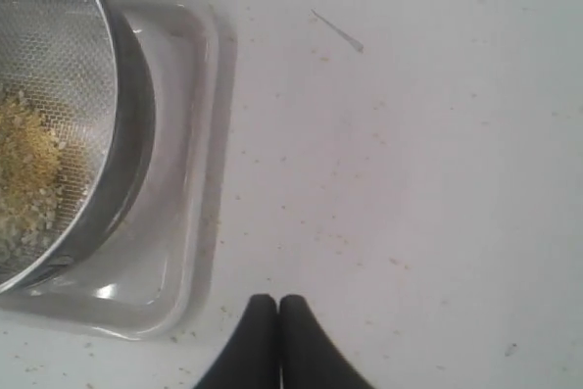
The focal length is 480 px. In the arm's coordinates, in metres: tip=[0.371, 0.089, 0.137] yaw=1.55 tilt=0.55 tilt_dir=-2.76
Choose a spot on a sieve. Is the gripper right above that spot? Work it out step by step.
Sieve: at (68, 56)
Going straight down, the gripper lands at: (320, 315)
Offset right in the image: about -0.148 m
Offset up in the image: about 0.146 m
Image right, in the arm's axes = (cos(yaw), sin(yaw)) = (cos(1.55), sin(1.55)) = (0.021, 1.000)
Image up, in the arm's axes = (-sin(yaw), cos(yaw)) = (-1.000, 0.021)
Move = offset right * image right + offset up * image up = -0.148 * (0.021, 1.000) + 0.146 * (-1.000, 0.021) = (-0.149, -0.145) m
Target = tip + move = (0.371, 0.089) + (-0.149, -0.145) = (0.222, -0.056) m
Length of the move = sqrt((-0.149)^2 + (-0.145)^2) = 0.208 m
Lined up (within 0.02 m)? 0.208 >= 0.02, so no
